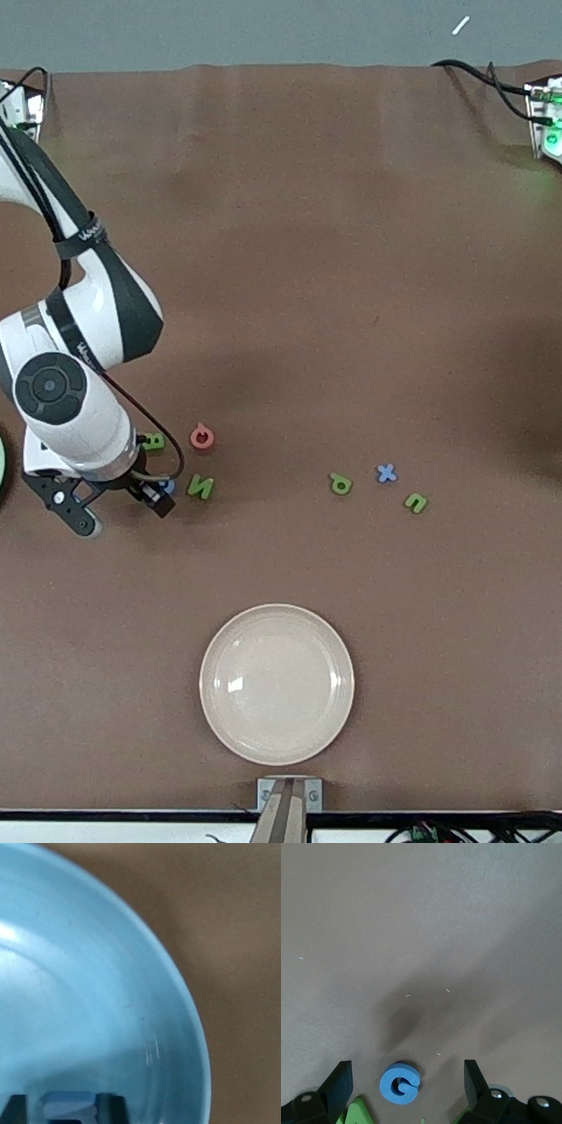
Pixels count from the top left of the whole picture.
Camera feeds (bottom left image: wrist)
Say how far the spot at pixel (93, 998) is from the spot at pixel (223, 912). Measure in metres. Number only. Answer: 0.061
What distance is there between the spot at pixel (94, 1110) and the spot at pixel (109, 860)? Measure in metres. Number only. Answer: 0.102
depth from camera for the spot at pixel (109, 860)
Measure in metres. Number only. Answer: 0.138
